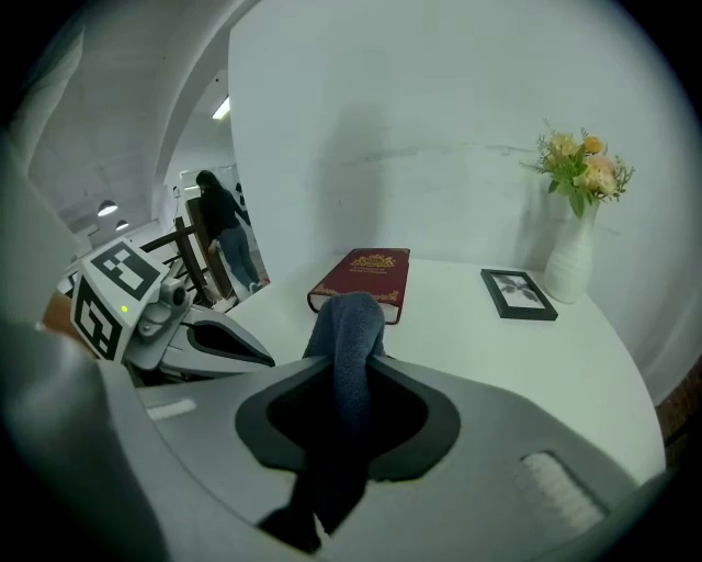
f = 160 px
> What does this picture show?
A gripper holds a blue-grey cloth over a white table with a dark red book, a framed picture and a vase of flowers, while a person stands in the background.
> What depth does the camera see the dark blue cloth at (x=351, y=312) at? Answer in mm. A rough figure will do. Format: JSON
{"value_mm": 111}
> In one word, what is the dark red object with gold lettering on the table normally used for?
Reading
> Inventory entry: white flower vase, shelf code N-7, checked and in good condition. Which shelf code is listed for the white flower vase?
The listed shelf code is N-7.
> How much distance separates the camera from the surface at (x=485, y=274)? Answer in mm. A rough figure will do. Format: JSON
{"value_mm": 300}
